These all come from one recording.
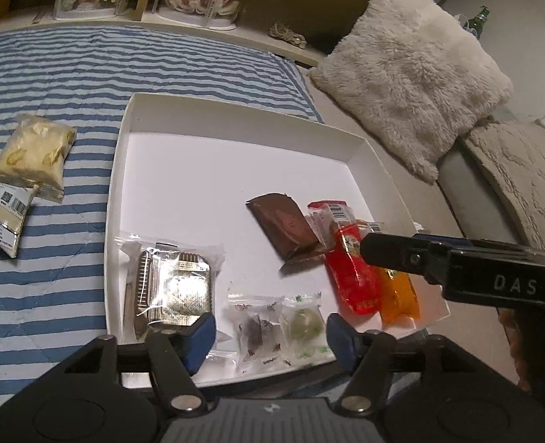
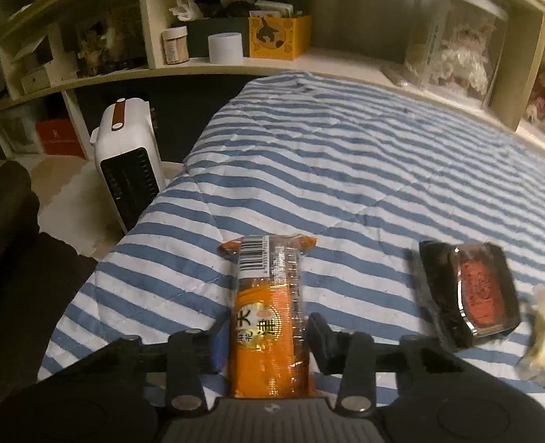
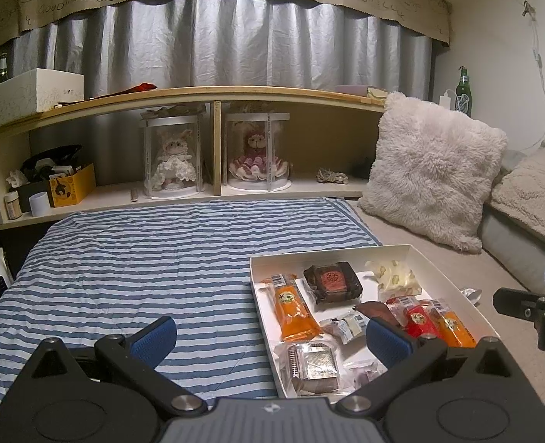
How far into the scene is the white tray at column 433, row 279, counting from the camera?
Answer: 45.2 cm.
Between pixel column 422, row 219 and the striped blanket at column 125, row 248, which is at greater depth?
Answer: Pixel column 422, row 219.
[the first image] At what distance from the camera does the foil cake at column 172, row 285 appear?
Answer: 17.7 cm.
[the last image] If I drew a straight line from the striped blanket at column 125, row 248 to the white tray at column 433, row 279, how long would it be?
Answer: 58.1 cm.
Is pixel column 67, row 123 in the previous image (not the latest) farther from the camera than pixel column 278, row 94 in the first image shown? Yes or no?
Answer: Yes.
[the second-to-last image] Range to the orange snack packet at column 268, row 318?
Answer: 12.6 cm.
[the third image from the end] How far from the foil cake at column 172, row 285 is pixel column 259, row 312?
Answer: 6.9 cm.
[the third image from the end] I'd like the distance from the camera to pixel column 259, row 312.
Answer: 20.8 cm.
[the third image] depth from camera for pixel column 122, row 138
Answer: 88.4 cm.
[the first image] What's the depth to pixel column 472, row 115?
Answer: 48.6 cm.
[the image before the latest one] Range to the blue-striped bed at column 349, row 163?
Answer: 26.0 cm.
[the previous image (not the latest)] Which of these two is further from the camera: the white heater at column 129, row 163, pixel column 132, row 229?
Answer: The white heater at column 129, row 163.
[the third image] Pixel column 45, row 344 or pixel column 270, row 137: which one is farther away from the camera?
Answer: Pixel column 270, row 137.
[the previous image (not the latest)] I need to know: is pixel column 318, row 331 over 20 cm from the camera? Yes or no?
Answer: No.
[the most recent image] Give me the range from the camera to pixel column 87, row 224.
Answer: 57.8 cm.
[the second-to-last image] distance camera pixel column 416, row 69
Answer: 42.0 cm.
